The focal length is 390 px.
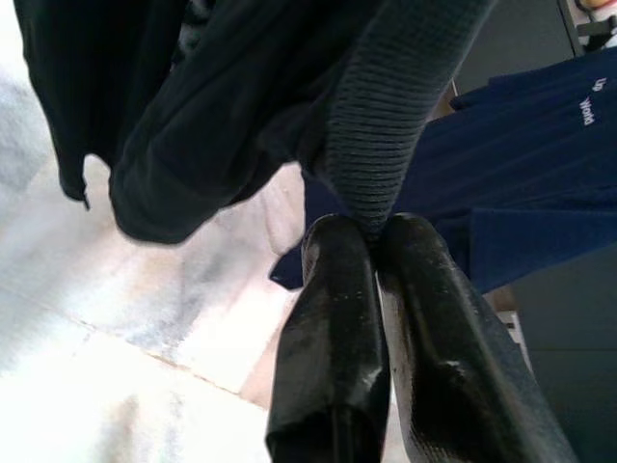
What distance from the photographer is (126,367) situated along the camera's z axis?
65.9cm

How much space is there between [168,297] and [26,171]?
0.312 metres

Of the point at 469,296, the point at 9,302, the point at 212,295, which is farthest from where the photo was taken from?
the point at 212,295

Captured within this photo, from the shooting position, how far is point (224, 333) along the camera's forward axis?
2.612 feet

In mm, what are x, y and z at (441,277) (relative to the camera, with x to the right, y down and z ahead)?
(22, 9, 66)

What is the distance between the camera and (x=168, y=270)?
29.16 inches

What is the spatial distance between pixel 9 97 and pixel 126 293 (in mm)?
367

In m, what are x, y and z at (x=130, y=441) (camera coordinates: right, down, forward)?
(-0.302, 0.364, 0.641)

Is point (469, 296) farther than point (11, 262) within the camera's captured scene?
No

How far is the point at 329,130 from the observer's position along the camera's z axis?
7.9 centimetres

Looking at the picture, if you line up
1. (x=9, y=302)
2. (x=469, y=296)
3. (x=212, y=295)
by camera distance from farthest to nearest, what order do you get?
1. (x=212, y=295)
2. (x=9, y=302)
3. (x=469, y=296)

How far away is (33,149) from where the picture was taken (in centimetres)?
62.6

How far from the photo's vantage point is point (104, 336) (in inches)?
25.38

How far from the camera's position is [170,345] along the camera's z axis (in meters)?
0.716

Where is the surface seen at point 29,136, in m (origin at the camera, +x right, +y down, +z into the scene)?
(-0.458, -0.142, 0.625)

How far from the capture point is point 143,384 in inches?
26.43

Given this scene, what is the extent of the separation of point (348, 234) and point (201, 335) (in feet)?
2.468

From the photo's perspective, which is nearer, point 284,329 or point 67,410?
point 284,329

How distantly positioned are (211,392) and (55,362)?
28.2cm

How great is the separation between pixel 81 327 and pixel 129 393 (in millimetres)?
139

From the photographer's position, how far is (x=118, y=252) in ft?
2.247

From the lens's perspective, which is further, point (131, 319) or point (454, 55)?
point (131, 319)

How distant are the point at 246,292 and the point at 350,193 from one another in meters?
0.799
